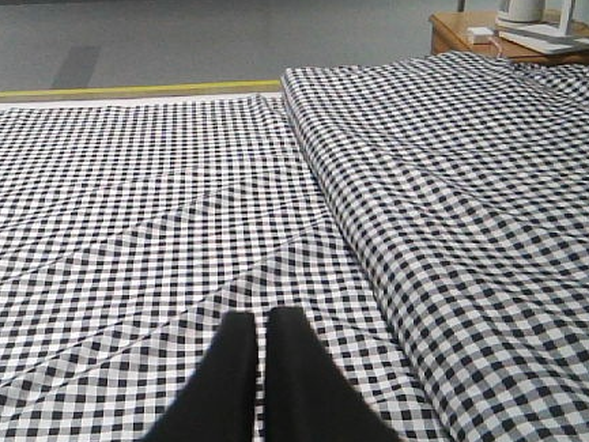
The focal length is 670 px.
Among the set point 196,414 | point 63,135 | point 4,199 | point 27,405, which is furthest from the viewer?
point 63,135

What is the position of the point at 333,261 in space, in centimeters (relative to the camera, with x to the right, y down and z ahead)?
(5.5, 5.6, 92.5)

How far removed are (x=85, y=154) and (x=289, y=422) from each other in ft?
4.048

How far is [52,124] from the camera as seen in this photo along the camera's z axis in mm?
1377

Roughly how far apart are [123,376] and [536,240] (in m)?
0.504

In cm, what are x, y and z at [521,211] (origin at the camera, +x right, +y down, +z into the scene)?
(29.0, -1.3, 87.5)

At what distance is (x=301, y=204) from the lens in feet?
3.498

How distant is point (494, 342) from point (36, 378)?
18.90 inches

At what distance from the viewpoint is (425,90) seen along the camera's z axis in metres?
1.274

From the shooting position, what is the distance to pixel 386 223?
87.7 cm

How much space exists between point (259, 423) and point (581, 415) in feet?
1.828

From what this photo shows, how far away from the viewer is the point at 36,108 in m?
1.458

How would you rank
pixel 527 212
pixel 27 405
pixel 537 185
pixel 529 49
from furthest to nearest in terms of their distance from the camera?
pixel 529 49, pixel 537 185, pixel 527 212, pixel 27 405

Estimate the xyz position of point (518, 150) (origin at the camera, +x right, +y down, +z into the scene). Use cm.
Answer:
(34.3, -10.9, 104.1)

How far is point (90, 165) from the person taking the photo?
120.0cm

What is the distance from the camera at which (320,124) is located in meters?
1.181

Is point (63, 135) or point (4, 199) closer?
point (4, 199)

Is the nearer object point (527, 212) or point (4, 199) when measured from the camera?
point (527, 212)

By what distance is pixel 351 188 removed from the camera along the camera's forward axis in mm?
982

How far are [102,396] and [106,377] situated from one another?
0.027 m

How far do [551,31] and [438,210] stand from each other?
118.3 centimetres

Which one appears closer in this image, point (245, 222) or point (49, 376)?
point (49, 376)

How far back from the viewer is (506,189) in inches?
36.79
